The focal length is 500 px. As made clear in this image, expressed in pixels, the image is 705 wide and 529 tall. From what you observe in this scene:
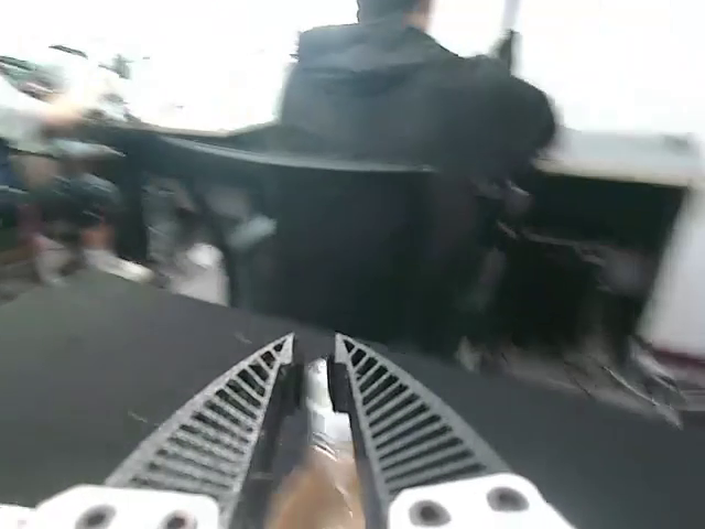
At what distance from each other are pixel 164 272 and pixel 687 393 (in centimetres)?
188.7

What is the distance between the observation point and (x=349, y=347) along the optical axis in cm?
12.6

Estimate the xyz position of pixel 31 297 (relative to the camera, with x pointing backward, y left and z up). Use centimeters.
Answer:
(-64.3, 40.1, -4.6)

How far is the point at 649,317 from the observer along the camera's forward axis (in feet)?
5.018

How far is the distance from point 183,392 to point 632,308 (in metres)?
1.453

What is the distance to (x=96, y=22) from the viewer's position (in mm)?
2113

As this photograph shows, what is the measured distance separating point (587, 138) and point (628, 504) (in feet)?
4.220

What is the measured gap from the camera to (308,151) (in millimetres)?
719

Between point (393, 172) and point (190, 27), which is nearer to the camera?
point (393, 172)

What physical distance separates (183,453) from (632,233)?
5.192ft

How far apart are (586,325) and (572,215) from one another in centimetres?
36.9

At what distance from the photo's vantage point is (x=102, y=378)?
1.632 ft

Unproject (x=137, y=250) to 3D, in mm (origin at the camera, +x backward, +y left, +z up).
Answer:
(-2140, 885, 43)

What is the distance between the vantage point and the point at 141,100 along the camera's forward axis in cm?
212.1

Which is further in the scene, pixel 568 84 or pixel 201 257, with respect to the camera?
pixel 201 257

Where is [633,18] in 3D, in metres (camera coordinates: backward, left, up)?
(-1.351, -0.780, 0.655)

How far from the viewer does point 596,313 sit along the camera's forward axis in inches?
61.01

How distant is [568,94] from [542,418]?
1336mm

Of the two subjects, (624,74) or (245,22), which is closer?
(624,74)

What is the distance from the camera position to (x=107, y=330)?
1.868 ft

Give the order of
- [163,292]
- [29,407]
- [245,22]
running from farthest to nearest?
[245,22] > [163,292] > [29,407]

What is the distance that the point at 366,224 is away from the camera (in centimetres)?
66.8

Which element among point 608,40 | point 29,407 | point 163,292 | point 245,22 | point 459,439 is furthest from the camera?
point 245,22
